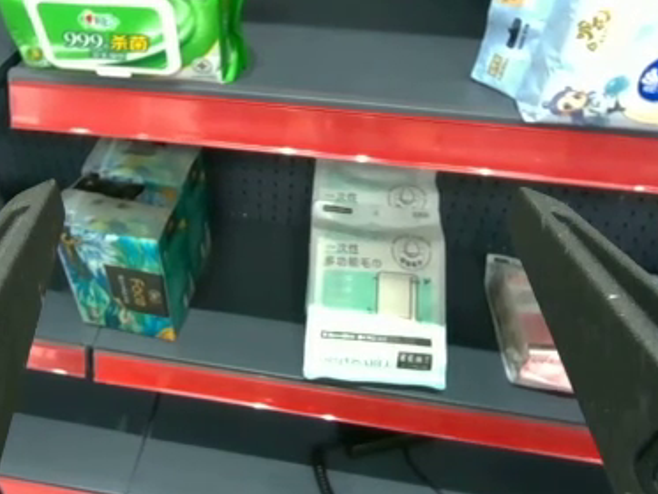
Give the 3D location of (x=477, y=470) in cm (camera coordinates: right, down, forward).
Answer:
(24.8, 38.1, 105.2)

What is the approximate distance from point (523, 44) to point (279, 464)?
777 millimetres

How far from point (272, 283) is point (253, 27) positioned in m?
0.383

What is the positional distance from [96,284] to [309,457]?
521 mm

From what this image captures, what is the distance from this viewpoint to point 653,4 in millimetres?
404

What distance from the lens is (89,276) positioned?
65.8 centimetres

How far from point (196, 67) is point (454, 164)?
21.8 cm

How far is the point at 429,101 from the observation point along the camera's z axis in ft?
1.540

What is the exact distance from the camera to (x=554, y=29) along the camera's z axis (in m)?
0.433

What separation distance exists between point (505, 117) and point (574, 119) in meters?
0.048

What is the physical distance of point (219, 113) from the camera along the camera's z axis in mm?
459

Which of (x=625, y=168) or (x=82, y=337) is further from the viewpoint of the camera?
(x=82, y=337)

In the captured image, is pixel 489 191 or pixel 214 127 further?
pixel 489 191

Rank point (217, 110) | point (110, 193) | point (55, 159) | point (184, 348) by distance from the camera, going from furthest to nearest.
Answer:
point (55, 159) > point (184, 348) > point (110, 193) > point (217, 110)

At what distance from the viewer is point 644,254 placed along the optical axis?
92.6 centimetres

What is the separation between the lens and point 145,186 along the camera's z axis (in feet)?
2.178

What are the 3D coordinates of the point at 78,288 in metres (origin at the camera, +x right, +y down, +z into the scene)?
(-0.305, 0.051, 0.679)

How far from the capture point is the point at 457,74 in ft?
1.667

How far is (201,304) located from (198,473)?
0.346m

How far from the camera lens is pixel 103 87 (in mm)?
453

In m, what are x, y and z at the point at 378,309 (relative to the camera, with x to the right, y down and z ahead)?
(0.058, 0.077, 0.735)

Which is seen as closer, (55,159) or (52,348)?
(52,348)

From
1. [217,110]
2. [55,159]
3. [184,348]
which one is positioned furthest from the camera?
[55,159]
